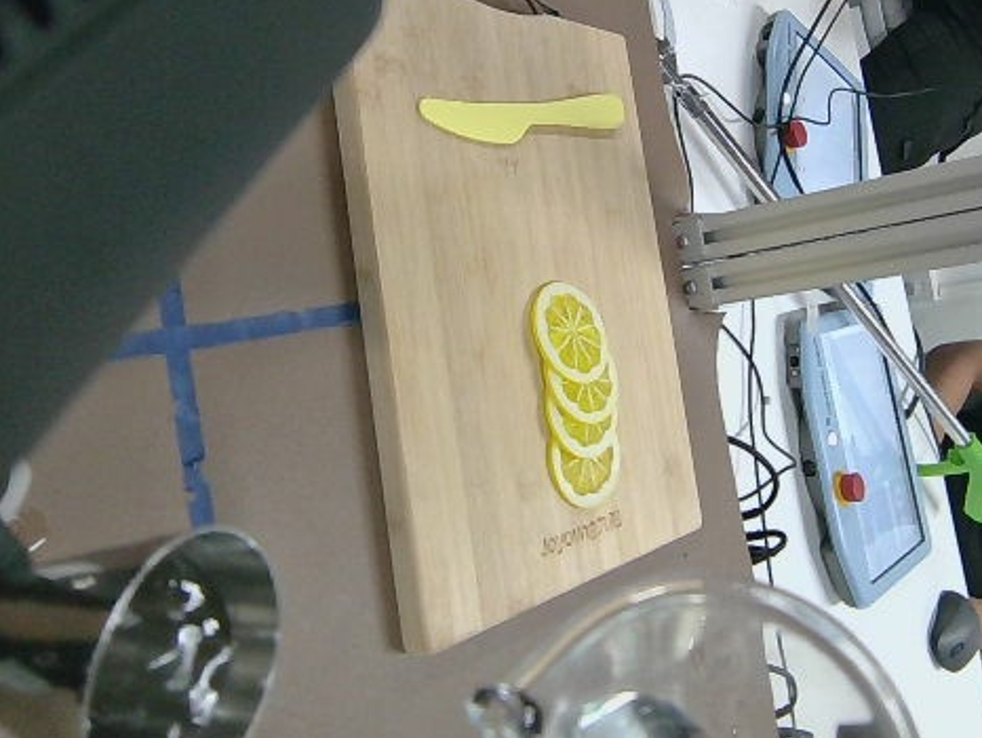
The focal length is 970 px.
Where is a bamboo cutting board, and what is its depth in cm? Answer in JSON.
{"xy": [462, 224], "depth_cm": 50.5}
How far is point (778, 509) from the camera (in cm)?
94.2
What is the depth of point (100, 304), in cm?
7.5
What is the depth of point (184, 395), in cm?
38.7
